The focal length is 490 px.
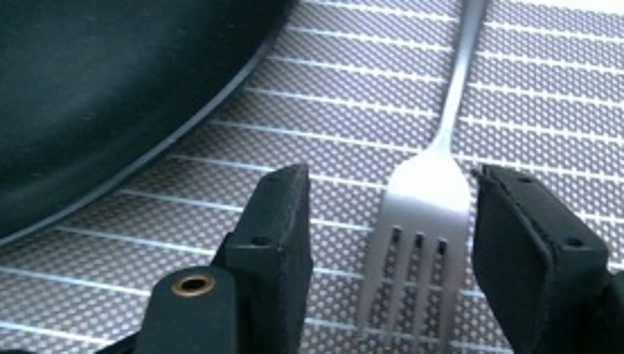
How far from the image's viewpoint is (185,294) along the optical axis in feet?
0.222

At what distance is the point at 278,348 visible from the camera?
74mm

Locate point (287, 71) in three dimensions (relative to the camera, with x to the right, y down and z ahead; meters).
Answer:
(-0.007, -0.032, 0.151)

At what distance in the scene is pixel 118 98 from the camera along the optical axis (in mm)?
138

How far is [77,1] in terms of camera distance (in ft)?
0.514

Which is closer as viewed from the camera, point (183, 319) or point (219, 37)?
point (183, 319)

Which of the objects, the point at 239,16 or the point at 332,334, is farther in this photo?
the point at 239,16

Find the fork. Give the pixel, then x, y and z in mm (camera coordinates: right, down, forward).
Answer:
(426, 199), at (30, 6, 126)

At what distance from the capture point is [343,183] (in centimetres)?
13.4

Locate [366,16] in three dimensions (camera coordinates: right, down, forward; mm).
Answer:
(18, -52, 159)

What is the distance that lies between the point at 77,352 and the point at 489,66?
0.450 ft

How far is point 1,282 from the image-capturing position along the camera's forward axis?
126 millimetres

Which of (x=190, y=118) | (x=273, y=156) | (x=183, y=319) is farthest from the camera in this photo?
(x=273, y=156)

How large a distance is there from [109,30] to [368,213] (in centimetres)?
9.4

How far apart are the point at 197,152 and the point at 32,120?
0.143ft

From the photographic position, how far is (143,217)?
132 mm

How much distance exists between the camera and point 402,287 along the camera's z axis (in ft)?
0.392
